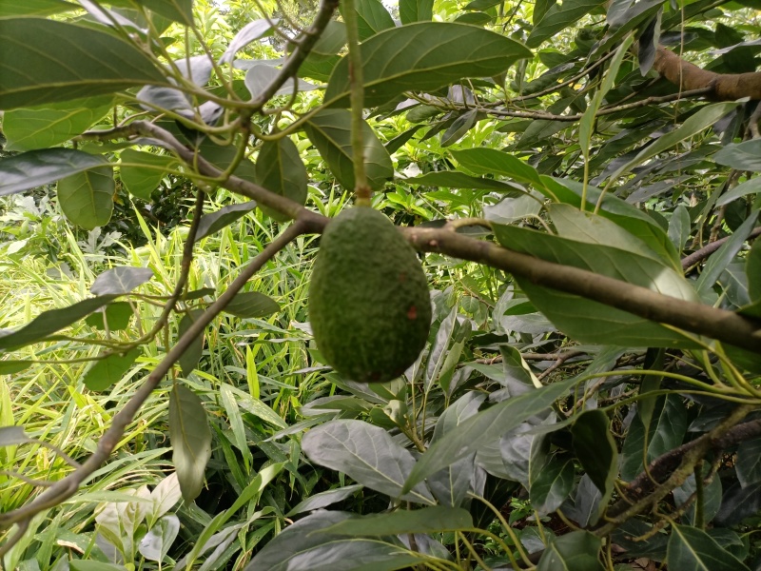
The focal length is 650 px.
How far should the jaws open to grab the green avocado fruit? I need it in cm. No need to be exact.

7 centimeters

How distant is the green leaf seen at (423, 60) from the green avocado fruit seen at (368, 298)? I need it in cm. No need to be exact.

17 centimeters

How much length does the green avocado fruit have? I need it in cm. No need to be exact.

10 centimeters

